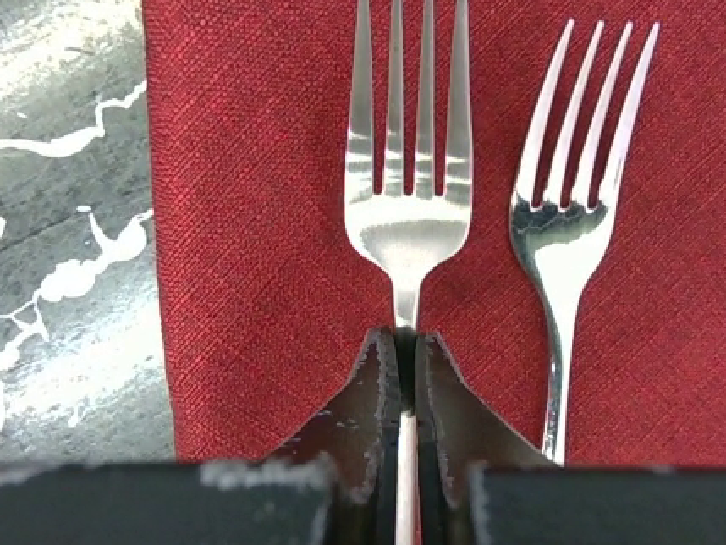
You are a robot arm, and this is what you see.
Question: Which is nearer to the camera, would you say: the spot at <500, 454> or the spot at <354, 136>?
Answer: the spot at <500, 454>

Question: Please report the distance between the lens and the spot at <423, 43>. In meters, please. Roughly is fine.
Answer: 0.14m

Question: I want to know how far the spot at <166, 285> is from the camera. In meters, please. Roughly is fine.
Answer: 0.15m

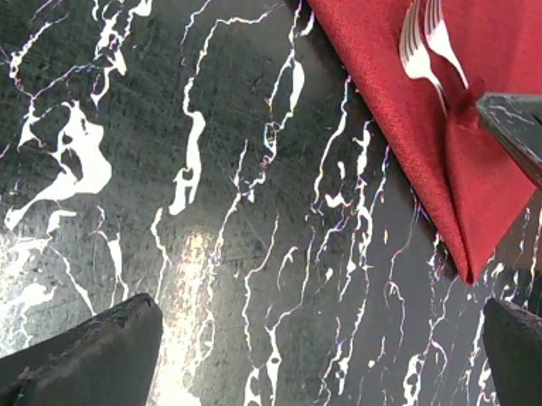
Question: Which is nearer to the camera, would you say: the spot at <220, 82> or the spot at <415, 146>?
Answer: the spot at <220, 82>

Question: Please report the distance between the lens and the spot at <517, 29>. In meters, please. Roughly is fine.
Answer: 0.47m

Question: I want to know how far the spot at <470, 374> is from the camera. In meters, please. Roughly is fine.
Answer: 0.50m

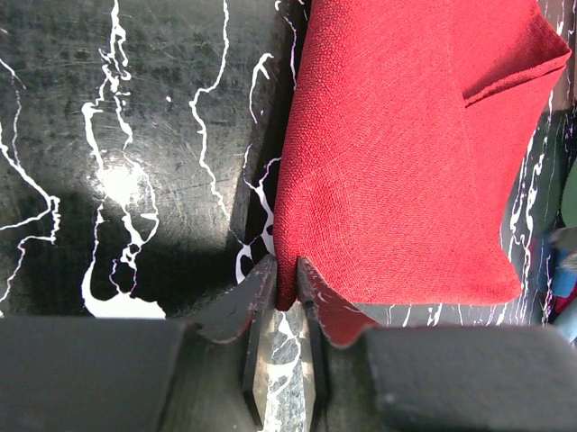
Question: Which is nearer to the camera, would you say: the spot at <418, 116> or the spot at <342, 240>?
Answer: the spot at <342, 240>

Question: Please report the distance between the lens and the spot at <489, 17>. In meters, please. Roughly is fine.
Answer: 0.23m

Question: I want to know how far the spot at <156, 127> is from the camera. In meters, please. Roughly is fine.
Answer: 0.12m

